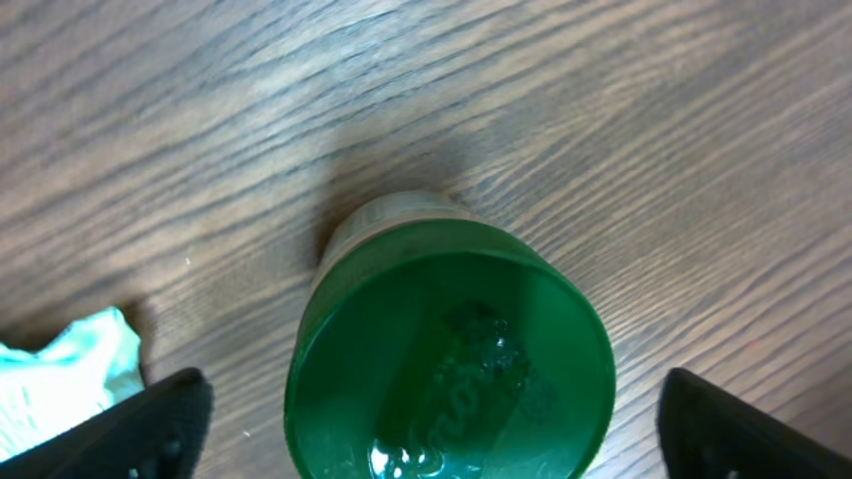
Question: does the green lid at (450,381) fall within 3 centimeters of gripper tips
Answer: Yep

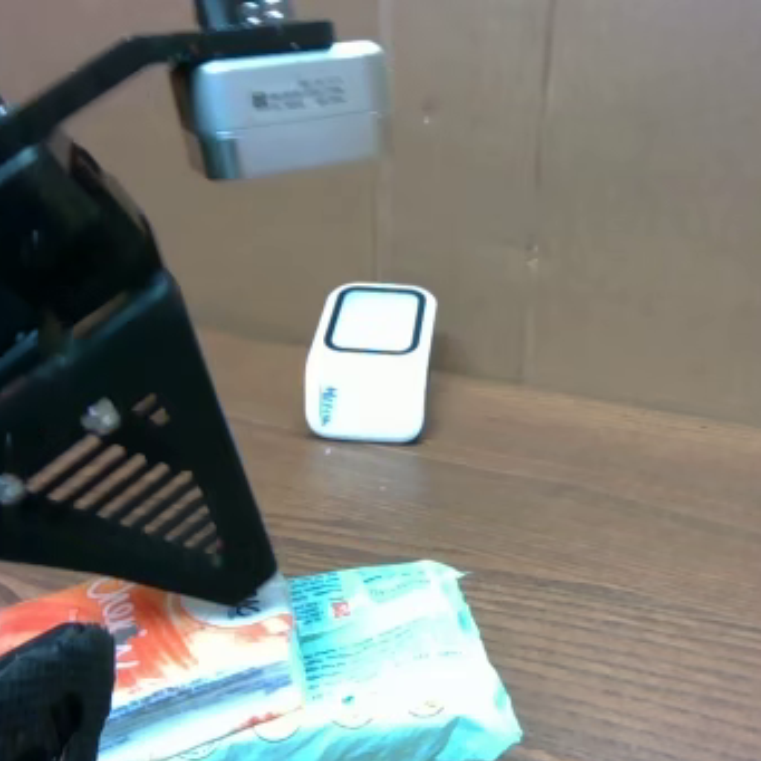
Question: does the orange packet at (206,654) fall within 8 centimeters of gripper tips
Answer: Nope

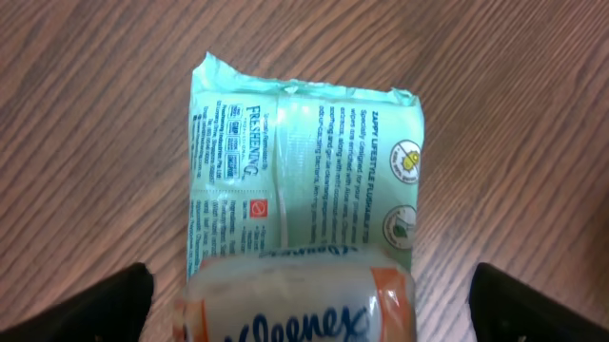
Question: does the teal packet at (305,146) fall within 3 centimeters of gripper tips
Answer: Nope

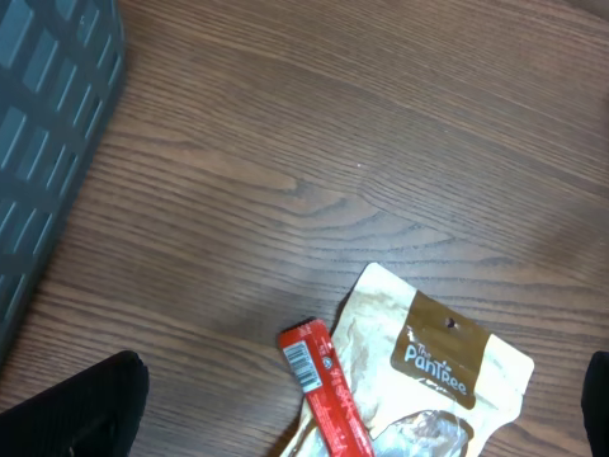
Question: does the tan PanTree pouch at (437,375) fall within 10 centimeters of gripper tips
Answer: Nope

